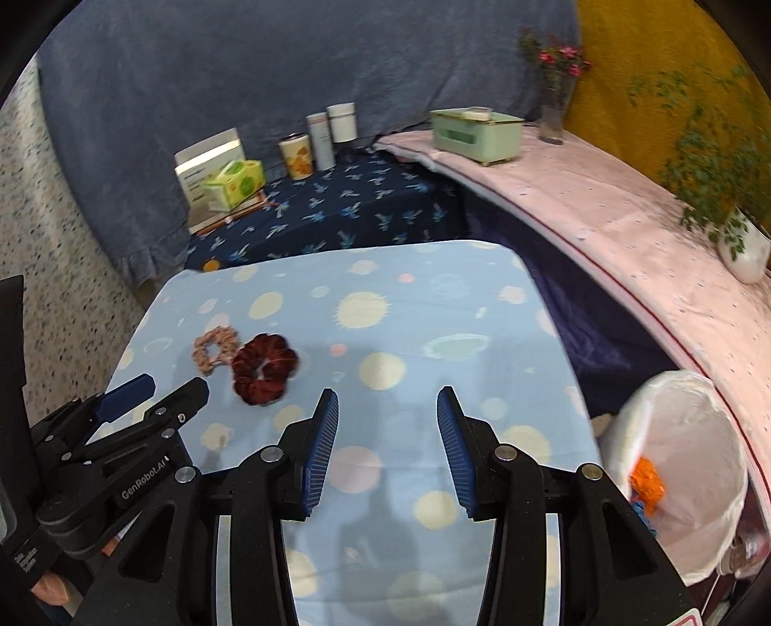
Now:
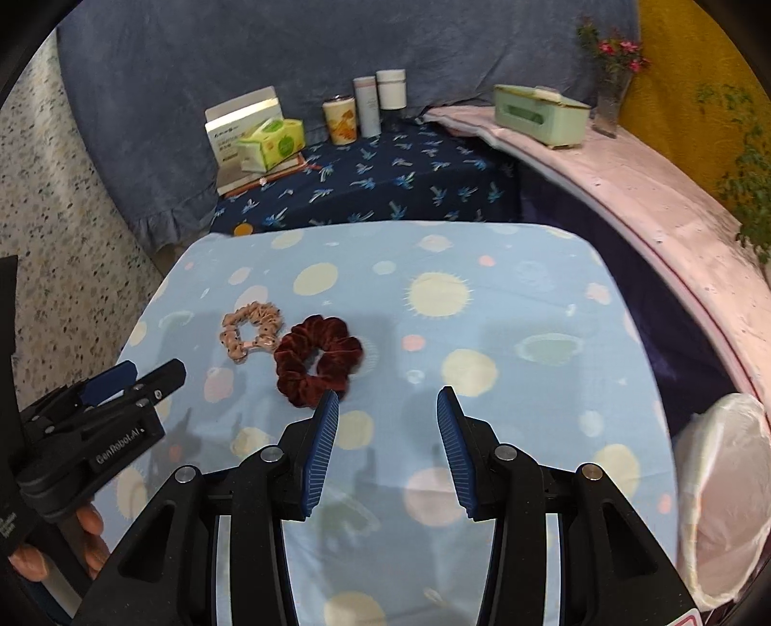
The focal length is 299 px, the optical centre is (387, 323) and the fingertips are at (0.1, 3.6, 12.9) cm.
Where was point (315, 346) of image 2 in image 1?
[261, 357]
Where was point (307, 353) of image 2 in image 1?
[255, 362]
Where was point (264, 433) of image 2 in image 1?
[226, 427]
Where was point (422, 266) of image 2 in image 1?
[350, 288]
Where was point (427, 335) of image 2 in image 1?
[349, 343]
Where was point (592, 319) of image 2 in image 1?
[503, 318]
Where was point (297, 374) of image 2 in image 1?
[247, 379]
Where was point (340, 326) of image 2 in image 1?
[280, 340]
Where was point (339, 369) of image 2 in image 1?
[279, 373]
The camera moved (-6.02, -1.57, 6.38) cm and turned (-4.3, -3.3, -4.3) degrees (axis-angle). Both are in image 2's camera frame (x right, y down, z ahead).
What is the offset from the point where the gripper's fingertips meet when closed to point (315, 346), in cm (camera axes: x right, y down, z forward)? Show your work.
In image 1: (261, 357)
Lens distortion: too large to triangulate
Depth ≈ 26.2 cm
Right of the camera ≈ -6.5 cm
Down from the camera ≈ 2.0 cm
From the fingertips = (right, down, depth) − fingertips = (-6.5, 2.0, 26.2) − (0.1, 3.6, 12.9) = (-6.6, -1.6, 13.3) cm
Between the fingers? no
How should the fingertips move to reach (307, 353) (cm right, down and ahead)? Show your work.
In image 1: (255, 362)
Lens distortion: too large to triangulate
Depth ≈ 25.5 cm
Right of the camera ≈ -7.0 cm
Down from the camera ≈ 2.6 cm
From the fingertips = (right, down, depth) − fingertips = (-7.0, 2.6, 25.5) − (0.1, 3.6, 12.9) = (-7.1, -1.0, 12.6) cm
Between the fingers? no
